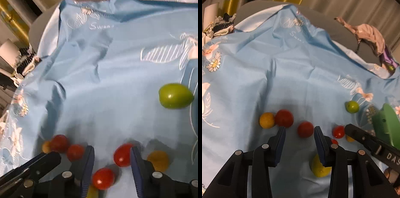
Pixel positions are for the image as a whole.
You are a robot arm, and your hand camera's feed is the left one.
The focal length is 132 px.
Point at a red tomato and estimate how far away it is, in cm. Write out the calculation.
Location: (123, 155)
Edge pixels: (120, 167), (124, 143)
Apparent size = √((124 - 120)² + (167 - 143)²) = 24 px
Real size ≈ 2.8 cm
Depth = focal length × real size / apparent size = 132 × 2.8 / 24 = 15.4 cm
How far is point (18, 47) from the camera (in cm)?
87.4
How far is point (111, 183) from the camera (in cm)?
13.8
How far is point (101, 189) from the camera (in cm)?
13.7
